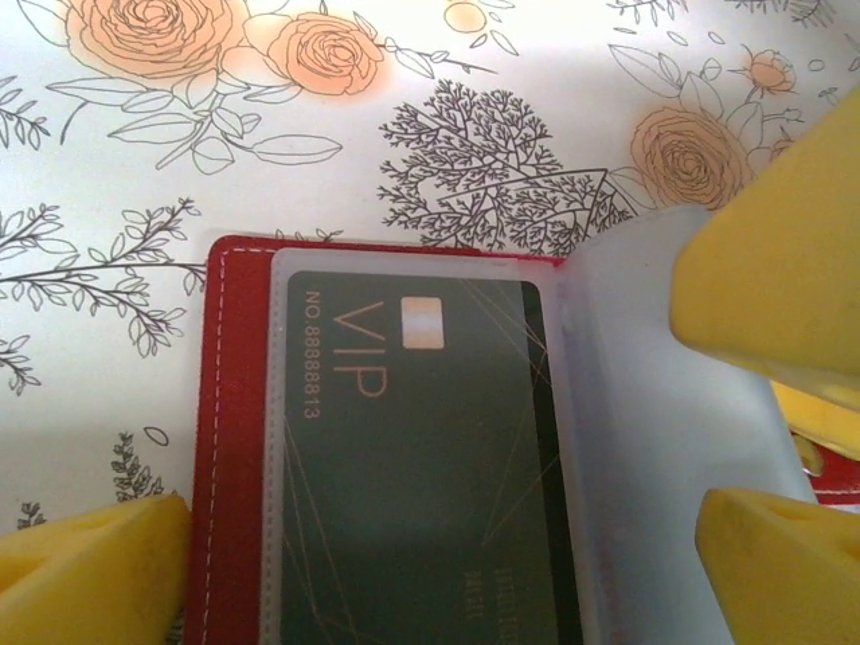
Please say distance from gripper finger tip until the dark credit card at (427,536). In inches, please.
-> 0.2 in.
